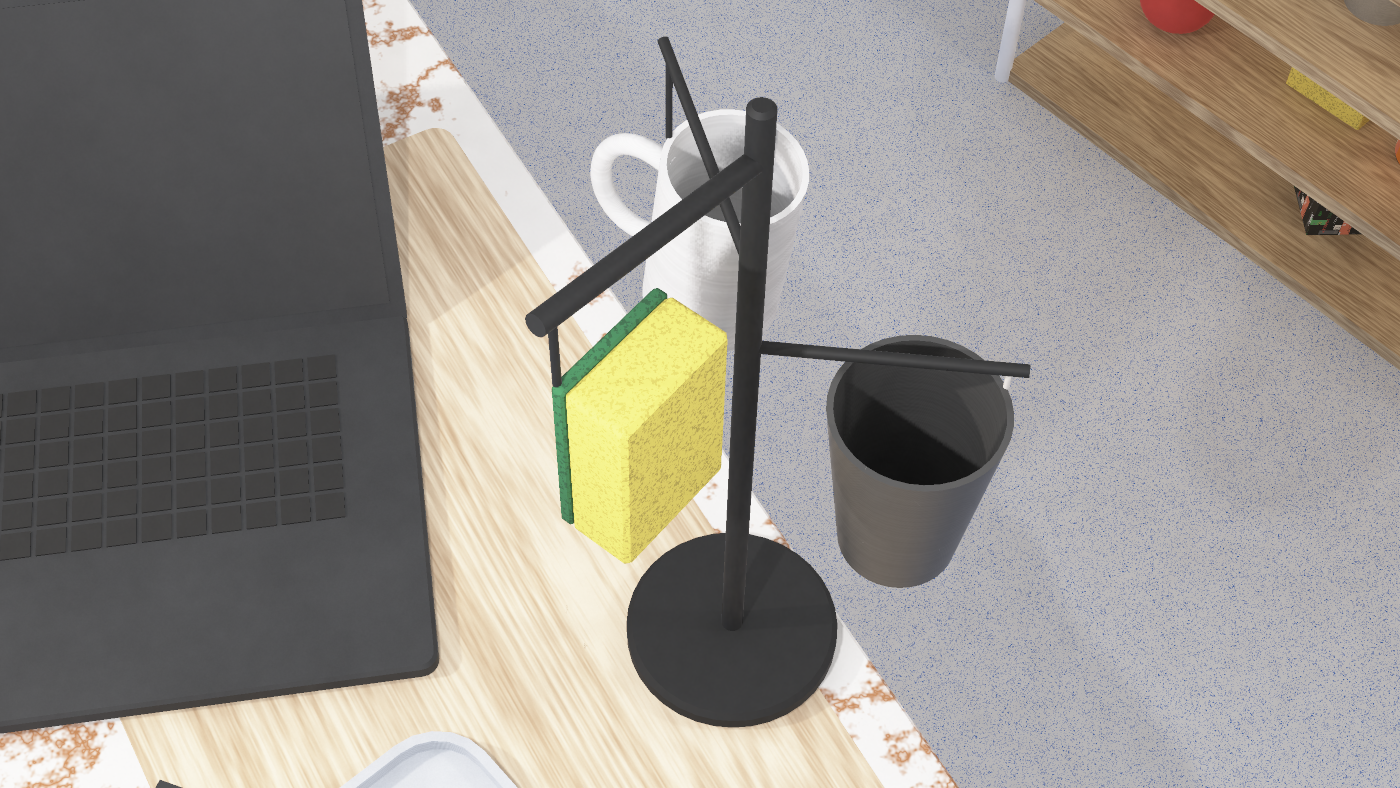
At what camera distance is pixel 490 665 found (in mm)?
1053

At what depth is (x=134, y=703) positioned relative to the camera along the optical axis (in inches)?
40.34

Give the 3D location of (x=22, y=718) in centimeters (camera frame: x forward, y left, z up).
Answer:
(101.9, 35.1, -16.8)

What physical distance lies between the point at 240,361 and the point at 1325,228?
52.67 inches

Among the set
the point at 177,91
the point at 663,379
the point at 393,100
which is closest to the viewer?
the point at 663,379

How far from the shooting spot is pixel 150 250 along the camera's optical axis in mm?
1127

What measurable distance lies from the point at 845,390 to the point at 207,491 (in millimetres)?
423

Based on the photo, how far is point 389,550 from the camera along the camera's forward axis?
107.8 cm

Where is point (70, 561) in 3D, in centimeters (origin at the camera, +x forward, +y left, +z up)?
(107.1, 34.3, -9.1)

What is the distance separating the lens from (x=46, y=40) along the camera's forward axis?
106.8 cm

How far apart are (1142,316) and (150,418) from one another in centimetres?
122.2

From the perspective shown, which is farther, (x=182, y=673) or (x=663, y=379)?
(x=182, y=673)

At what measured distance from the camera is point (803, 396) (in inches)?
78.64

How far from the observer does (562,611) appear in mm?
1072

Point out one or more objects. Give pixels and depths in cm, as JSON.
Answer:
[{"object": "cup", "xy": [911, 448], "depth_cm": 90.3}]

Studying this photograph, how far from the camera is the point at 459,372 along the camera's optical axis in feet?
3.804

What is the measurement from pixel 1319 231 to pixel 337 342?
4.238ft

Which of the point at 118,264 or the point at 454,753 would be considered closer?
the point at 454,753
